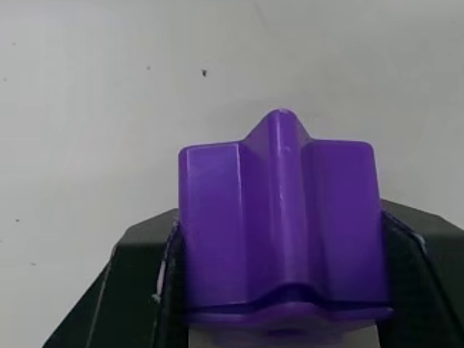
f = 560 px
<question>What gripper opening do I need for the small purple plastic block (meters)?</question>
<answer>Best guess: 0.029 m.</answer>
